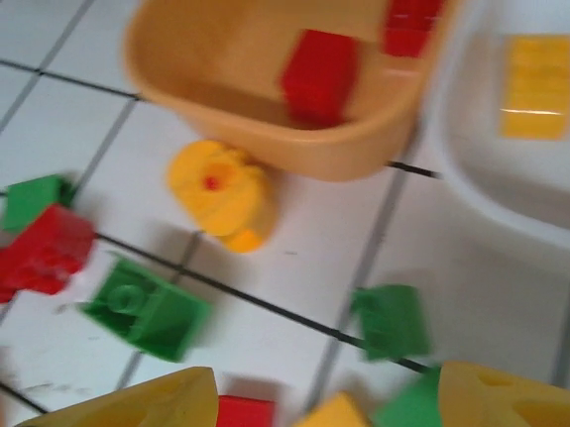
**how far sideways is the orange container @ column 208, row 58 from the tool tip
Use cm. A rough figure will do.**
7 centimeters left

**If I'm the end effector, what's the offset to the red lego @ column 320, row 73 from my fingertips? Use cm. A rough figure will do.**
0 centimeters left / 6 centimeters up / 16 centimeters forward

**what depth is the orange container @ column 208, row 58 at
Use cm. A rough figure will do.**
about 26 centimeters

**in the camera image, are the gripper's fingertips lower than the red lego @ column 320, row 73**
yes

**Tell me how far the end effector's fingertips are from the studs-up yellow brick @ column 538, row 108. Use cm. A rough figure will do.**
about 18 centimeters

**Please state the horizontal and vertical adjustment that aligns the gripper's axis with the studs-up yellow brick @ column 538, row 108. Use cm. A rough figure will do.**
11 centimeters right / 4 centimeters up

